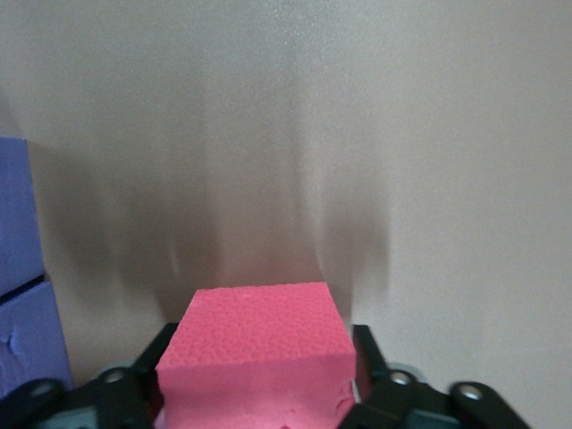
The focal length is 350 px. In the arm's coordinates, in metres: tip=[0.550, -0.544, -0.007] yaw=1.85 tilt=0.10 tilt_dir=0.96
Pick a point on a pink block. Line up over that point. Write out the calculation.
Pink block: pixel (259, 357)
Spot straight below the gripper: (267, 348)
Offset right in the image ≈ -0.001 m
Offset up in the image ≈ 0.028 m (measured parallel to the ground, though from here the point appears below the landing spot)
Image right, in the arm's axes = (cos(yaw), sin(yaw)) = (cos(1.85), sin(1.85)) = (-0.276, 0.961)
Image up, in the arm's axes = (-sin(yaw), cos(yaw)) = (-0.961, -0.276)
Move = offset right × image right + offset up × image up = -0.001 × (-0.276, 0.961) + 0.028 × (-0.961, -0.276) = (-0.027, -0.009) m
New position = tip + move = (0.550, -0.544) + (-0.027, -0.009) = (0.523, -0.553) m
Distance to move = √((-0.027)² + (-0.009)²) = 0.028 m
Already lined up (within 0.02 m)? 0.028 ≥ 0.02, so no
